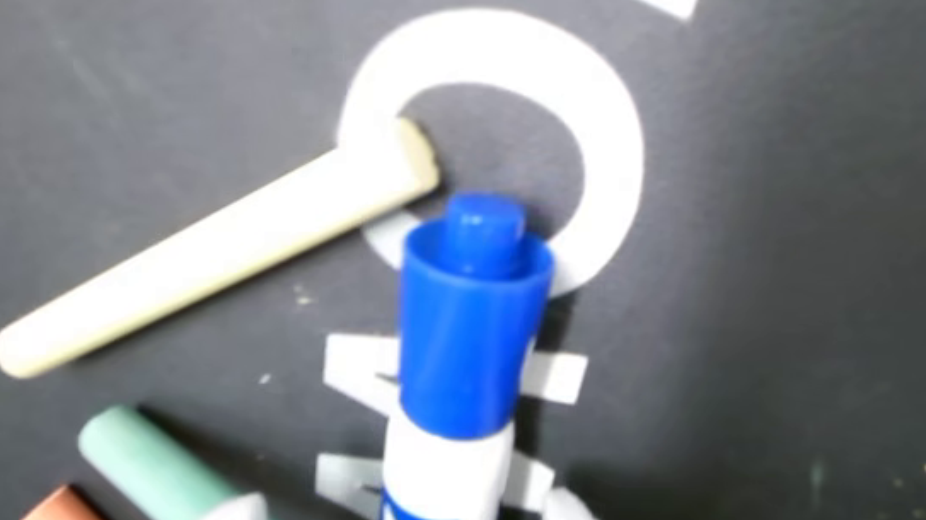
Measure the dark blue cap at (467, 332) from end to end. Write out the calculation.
True span ≈ 2.9 cm
Opposite edges: (452, 436), (488, 195)
Span in pixels = √((488 - 452)² + (436 - 195)²) = 244 px
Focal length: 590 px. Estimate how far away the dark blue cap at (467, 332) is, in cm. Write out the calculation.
Depth = focal length × true span / span in pixels = 590 × 2.9 / 244 = 7.0 cm
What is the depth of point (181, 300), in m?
0.084
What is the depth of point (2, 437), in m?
0.116
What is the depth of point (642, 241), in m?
0.074
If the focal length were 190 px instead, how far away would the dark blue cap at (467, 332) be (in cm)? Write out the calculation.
Depth = focal length × true span / span in pixels = 190 × 2.9 / 244 = 2.3 cm
